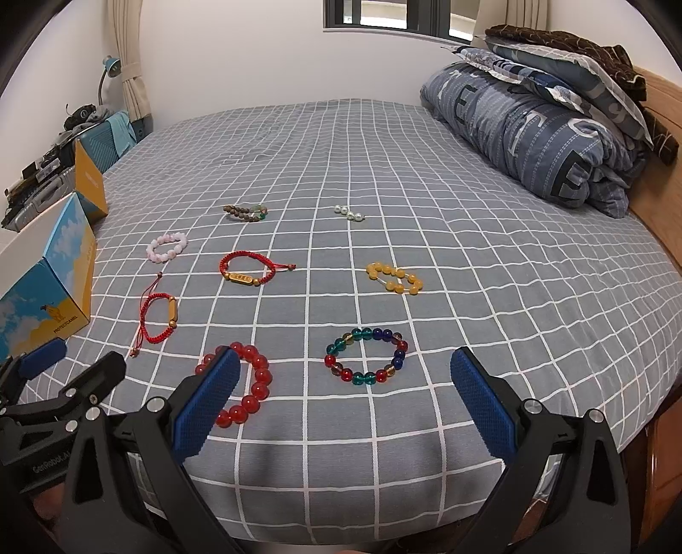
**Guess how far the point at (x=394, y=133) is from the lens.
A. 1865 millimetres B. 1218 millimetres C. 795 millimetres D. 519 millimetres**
C.

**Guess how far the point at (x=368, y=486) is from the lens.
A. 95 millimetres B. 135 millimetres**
B.

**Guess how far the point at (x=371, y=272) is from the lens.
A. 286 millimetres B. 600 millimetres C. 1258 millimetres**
A.

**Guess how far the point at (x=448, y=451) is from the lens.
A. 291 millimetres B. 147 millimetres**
B.

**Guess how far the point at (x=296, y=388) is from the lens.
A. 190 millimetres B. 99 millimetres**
A.

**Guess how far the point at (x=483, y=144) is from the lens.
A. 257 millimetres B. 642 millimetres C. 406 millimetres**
B.

